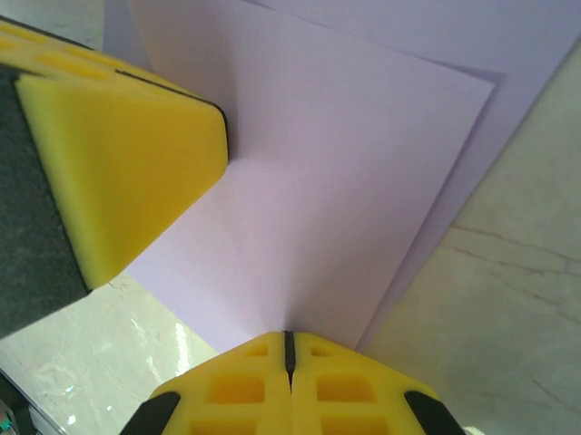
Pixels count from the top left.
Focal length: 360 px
the paper at (349, 130) side relative to gripper (left/right): Right
the paper at (349, 130) camera depth: 0.067 meters
wrist-cam vertical offset from the gripper axis to the paper at (349, 130): Up: 0.058 meters
